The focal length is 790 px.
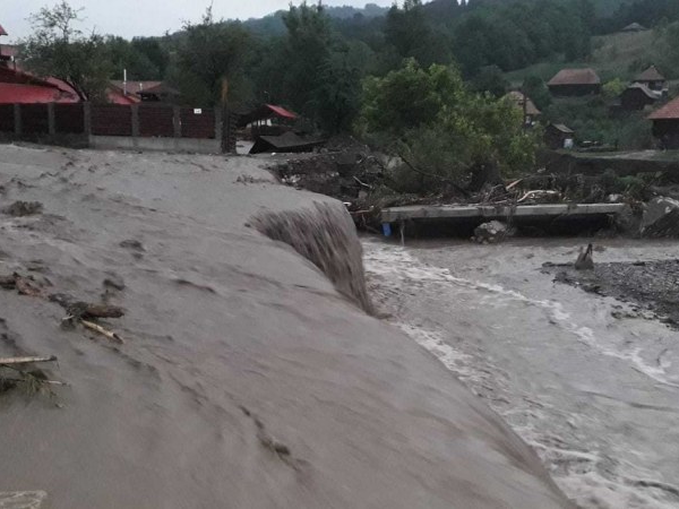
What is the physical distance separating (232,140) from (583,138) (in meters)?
47.0

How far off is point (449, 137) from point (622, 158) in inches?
684

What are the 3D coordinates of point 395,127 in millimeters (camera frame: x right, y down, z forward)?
(3204, -7275, 44994)

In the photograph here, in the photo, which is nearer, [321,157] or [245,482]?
[245,482]

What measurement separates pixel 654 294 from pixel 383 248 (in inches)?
398

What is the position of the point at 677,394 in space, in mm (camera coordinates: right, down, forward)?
(4897, 2026, 11314)

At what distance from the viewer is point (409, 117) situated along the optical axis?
4510 centimetres

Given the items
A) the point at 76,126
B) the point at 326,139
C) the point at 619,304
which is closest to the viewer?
the point at 619,304

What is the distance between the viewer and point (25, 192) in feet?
49.0

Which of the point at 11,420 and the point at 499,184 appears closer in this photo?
the point at 11,420

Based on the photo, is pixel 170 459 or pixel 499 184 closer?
pixel 170 459

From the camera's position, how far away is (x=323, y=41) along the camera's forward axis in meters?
62.5

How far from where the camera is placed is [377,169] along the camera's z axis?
35.6 meters

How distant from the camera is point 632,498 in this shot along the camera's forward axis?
7.77m

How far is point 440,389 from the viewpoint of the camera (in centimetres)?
676

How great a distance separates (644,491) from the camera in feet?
26.2

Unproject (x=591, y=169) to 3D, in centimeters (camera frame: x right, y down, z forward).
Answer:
(1437, -488, 4467)

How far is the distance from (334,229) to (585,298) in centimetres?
614

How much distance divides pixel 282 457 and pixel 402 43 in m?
69.4

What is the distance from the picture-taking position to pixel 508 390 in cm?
1095

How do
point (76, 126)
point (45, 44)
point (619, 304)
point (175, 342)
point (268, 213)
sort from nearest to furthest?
1. point (175, 342)
2. point (268, 213)
3. point (619, 304)
4. point (76, 126)
5. point (45, 44)

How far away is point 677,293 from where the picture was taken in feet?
57.3

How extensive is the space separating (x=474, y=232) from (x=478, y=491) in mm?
23223
